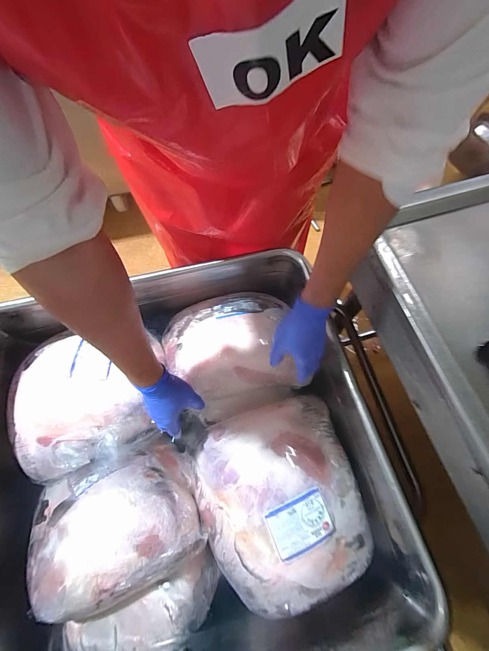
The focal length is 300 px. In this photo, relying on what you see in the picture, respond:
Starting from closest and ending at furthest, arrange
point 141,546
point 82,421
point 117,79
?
1. point 117,79
2. point 141,546
3. point 82,421

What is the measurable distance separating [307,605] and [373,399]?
1.169 feet

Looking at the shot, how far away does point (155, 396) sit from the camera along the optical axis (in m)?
0.49

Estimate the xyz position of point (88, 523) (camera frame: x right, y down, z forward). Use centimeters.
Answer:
(-26.4, 33.6, 50.6)

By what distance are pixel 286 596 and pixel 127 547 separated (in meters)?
0.27

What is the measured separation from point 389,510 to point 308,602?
197 mm

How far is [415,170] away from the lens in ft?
0.91

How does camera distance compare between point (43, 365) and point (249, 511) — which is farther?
point (43, 365)

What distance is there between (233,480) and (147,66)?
55.8 cm

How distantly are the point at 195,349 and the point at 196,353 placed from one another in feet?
0.04

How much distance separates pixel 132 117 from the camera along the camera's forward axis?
22.3cm

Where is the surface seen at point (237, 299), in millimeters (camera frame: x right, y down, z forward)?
(-15, -59, 682)

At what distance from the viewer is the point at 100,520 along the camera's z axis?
505 mm

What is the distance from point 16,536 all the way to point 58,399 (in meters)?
0.28

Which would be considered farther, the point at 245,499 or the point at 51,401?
the point at 51,401

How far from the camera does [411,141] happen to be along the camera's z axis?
0.871 ft

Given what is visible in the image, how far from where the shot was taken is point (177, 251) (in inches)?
25.20

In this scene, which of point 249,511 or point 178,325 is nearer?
point 249,511

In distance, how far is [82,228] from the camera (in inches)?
10.65

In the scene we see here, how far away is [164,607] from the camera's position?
0.51 meters

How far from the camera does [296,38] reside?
186 mm

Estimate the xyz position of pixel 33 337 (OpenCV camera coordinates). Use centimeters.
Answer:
(-47.8, 2.8, 67.8)

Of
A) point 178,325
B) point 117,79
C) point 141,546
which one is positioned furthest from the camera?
point 178,325
